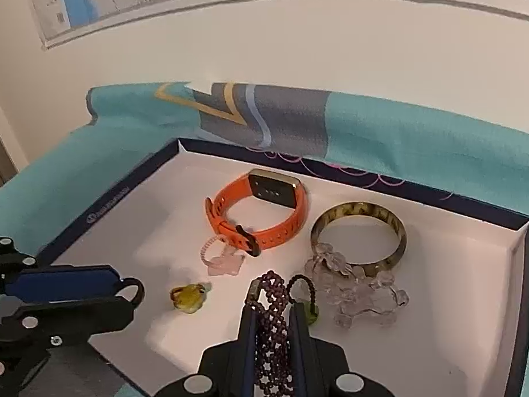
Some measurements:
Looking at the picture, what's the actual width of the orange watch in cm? 6.6 cm
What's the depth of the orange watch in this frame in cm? 25.2 cm
